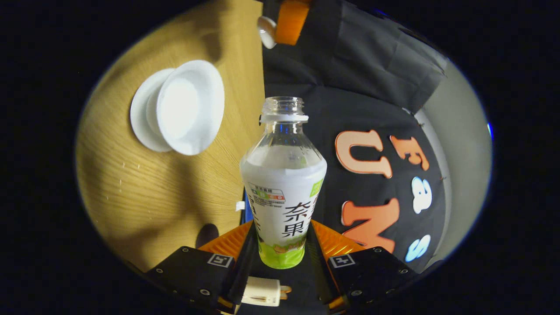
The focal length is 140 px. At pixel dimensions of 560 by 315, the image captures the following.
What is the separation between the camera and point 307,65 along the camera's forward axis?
0.670 meters

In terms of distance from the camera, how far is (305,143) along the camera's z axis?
3.23 inches

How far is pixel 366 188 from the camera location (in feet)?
1.752

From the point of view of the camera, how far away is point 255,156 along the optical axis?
0.078 meters

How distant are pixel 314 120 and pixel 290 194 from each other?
26.33 inches

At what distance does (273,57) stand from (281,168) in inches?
37.93

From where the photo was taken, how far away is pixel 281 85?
710 millimetres

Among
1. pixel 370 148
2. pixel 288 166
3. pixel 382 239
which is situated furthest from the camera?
pixel 370 148

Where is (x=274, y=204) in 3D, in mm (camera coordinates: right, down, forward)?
(-4, 28, 77)

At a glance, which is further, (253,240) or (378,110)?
(378,110)

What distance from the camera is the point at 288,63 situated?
2.214ft

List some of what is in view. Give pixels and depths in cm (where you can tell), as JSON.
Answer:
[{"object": "dark round coaster", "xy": [208, 234]}, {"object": "bottle", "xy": [282, 183], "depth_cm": 7.0}, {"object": "teacup", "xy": [188, 107]}]

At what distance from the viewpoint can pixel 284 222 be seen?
8.4 cm

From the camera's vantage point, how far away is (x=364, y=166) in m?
0.571

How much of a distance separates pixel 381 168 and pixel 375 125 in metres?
0.255

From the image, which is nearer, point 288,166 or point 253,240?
point 288,166

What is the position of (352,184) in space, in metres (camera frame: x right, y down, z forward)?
(0.315, 0.117, 0.554)
